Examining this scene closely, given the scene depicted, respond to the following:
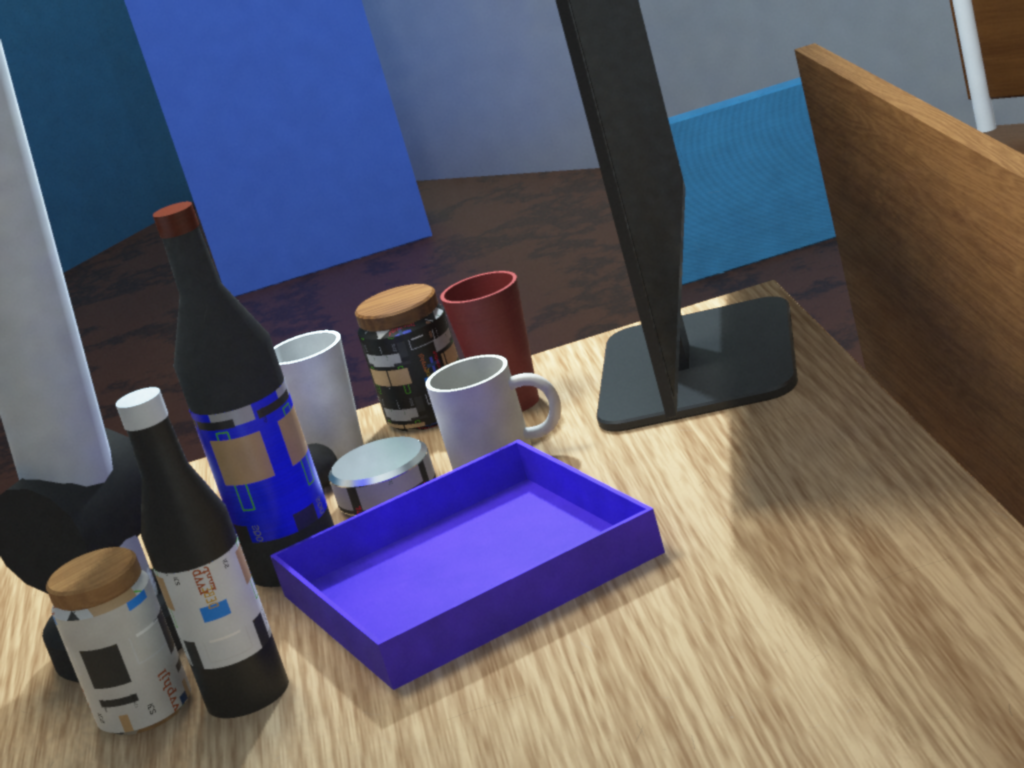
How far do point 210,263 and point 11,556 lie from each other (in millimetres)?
260

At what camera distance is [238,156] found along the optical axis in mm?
4721

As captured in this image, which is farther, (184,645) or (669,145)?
(669,145)

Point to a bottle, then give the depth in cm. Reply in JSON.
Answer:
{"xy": [201, 569], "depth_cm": 128.4}

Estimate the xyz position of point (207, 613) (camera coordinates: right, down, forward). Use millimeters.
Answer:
(-204, 154, 1295)

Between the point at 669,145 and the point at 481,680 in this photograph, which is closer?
the point at 481,680

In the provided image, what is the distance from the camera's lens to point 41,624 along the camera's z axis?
1557mm

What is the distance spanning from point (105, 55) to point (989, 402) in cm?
453.8

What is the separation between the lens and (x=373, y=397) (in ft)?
12.782

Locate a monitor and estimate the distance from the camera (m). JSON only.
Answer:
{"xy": [651, 239], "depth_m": 1.485}

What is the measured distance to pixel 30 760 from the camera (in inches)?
53.06

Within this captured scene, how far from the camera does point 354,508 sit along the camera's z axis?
1.573 metres

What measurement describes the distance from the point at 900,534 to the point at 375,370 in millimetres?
568

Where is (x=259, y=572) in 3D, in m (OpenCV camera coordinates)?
(-0.196, 0.146, 1.503)

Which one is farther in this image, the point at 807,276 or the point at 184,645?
the point at 807,276

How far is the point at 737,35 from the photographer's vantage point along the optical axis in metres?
4.606

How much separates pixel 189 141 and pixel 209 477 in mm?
3052

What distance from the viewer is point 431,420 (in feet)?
5.620

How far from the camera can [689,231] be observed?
3.972m
